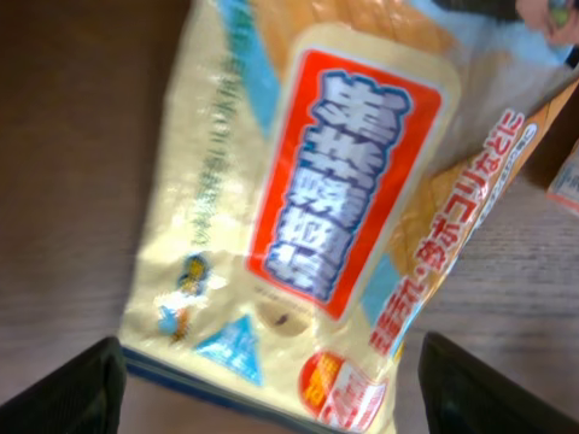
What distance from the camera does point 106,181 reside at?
0.564ft

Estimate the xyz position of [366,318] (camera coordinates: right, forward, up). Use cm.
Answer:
(2.7, 13.8, -3.6)

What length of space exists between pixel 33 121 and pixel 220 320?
0.387 feet

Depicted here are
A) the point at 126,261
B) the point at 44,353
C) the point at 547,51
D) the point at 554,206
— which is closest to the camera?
the point at 547,51

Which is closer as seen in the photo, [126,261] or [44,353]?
[126,261]

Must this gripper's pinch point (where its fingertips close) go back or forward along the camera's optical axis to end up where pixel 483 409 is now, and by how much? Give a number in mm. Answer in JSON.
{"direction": "back", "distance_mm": 26}

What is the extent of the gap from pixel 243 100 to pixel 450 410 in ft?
0.335

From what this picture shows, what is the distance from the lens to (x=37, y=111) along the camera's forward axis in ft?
0.536

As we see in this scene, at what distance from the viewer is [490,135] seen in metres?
0.106

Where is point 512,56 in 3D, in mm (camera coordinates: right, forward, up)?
(55, 99, 40)

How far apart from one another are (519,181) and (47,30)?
200mm

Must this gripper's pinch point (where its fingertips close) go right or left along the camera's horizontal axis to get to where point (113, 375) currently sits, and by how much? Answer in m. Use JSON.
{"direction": "left", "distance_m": 0.036}

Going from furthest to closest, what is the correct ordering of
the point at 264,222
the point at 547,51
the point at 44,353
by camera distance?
the point at 44,353 > the point at 264,222 > the point at 547,51

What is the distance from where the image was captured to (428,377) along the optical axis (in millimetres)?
91

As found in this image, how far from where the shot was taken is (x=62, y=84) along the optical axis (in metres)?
0.159

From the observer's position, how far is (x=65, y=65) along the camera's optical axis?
0.156 metres

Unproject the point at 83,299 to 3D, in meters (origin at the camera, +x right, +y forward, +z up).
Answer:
(-0.104, 0.193, -0.042)

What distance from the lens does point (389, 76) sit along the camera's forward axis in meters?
0.111

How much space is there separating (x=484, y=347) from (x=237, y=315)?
11.9cm

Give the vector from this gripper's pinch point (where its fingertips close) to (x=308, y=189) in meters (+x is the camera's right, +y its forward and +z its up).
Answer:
(0.011, 0.038, 0.043)

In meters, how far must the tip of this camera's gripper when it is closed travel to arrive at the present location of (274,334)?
0.060

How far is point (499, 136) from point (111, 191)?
0.152m

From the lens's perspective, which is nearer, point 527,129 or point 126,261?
point 527,129

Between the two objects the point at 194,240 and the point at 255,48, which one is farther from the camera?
the point at 194,240

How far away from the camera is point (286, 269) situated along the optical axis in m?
0.147

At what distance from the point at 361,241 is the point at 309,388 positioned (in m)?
0.067

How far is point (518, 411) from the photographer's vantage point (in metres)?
0.061
